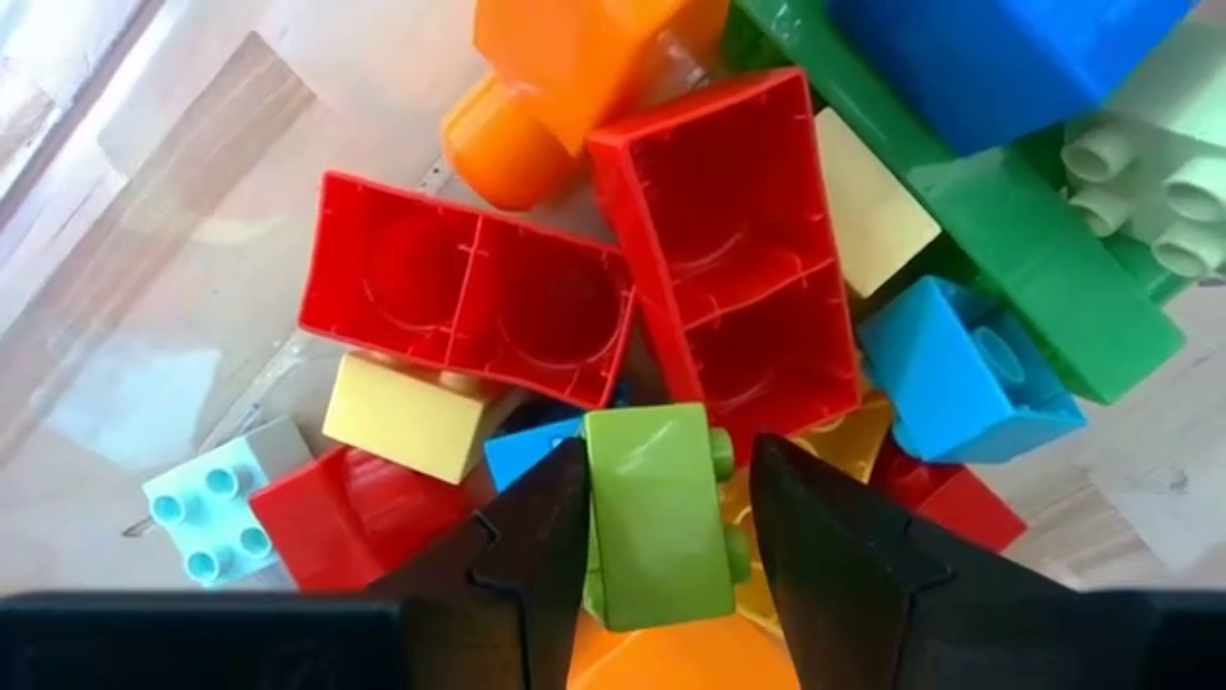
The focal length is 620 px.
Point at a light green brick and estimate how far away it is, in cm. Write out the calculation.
Pixel: (661, 506)
Edge pixels: (646, 408), (663, 626)
Size in pixels = √((663 − 646)² + (626 − 408)²) = 219 px
True size ≈ 3.3 cm
Distance = focal length × true size ÷ size in pixels = 620 × 3.3 ÷ 219 = 9.3 cm
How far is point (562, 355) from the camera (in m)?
0.123
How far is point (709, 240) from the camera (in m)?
0.109
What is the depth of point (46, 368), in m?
0.175
